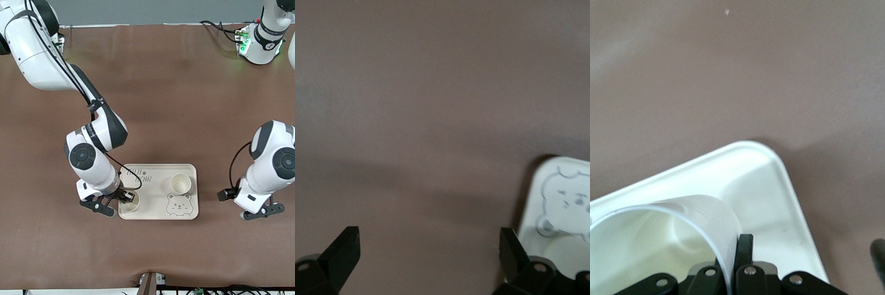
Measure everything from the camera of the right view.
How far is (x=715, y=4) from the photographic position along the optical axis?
0.24m

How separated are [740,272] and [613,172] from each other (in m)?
0.20

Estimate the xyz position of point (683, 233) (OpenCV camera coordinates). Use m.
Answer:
(-0.036, 0.057, 0.186)

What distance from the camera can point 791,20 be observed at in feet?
0.71

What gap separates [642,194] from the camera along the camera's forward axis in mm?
261

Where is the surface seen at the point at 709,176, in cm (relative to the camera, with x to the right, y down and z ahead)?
(-2.3, 2.5, 24.0)

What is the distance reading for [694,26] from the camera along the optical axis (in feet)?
0.80

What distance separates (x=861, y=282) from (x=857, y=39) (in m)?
0.19

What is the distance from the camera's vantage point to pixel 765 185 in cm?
22.5

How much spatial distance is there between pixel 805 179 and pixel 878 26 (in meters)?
0.13

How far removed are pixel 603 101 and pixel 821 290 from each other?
254 millimetres

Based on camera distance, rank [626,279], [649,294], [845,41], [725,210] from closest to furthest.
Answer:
[649,294] < [626,279] < [725,210] < [845,41]

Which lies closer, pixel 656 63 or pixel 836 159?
pixel 836 159

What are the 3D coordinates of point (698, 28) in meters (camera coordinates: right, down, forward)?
(-0.034, -0.103, 0.242)

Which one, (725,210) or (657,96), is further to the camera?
(657,96)

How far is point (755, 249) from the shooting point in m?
0.23

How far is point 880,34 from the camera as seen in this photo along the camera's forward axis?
0.653 ft

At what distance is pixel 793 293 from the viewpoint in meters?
0.10

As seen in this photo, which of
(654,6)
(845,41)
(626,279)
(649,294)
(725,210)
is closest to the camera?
(649,294)

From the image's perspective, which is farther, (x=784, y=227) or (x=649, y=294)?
(x=784, y=227)

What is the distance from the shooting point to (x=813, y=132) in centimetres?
21.6

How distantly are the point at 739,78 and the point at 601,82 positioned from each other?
13.7 cm

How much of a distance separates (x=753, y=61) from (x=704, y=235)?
15.8 centimetres
